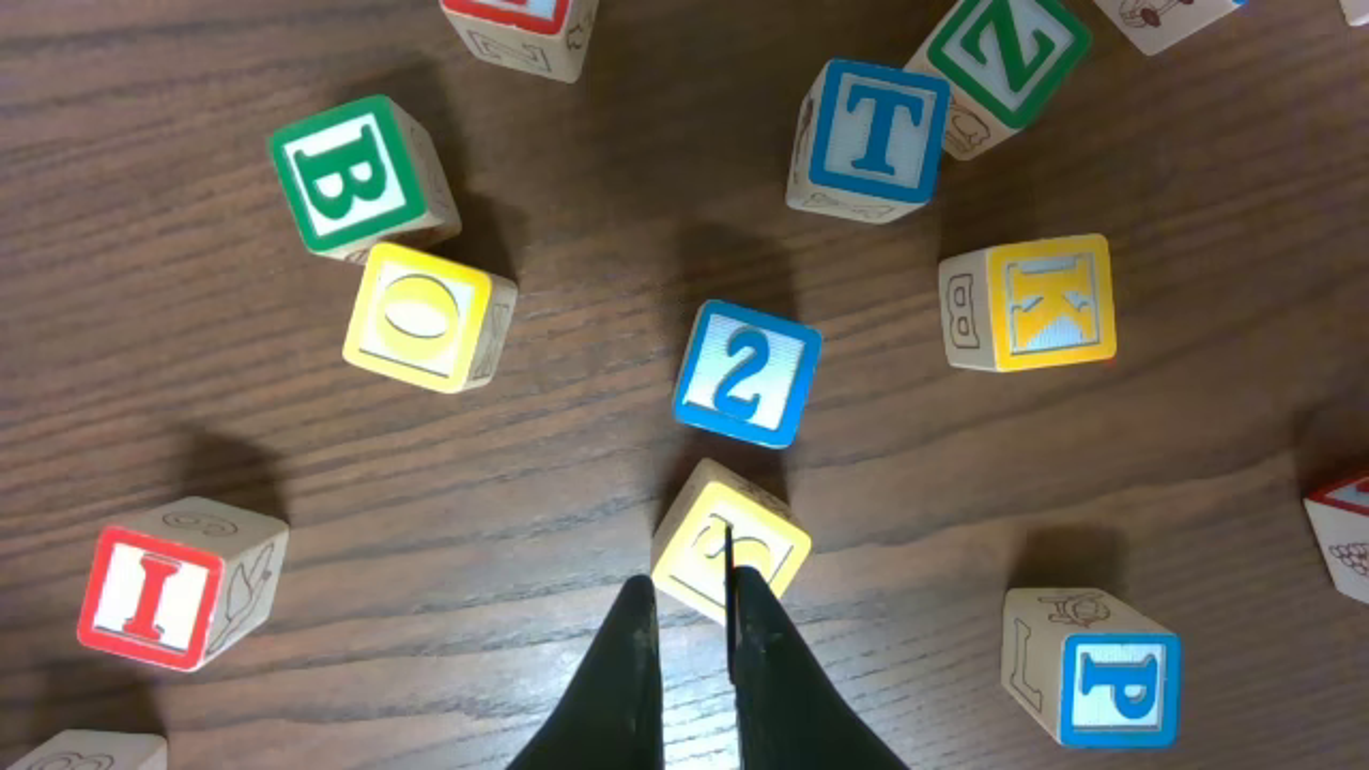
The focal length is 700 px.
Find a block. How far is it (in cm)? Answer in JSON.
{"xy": [193, 557], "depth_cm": 16.5}
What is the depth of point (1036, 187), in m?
0.19
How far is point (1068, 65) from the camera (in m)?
0.16
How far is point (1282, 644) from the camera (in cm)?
20.5
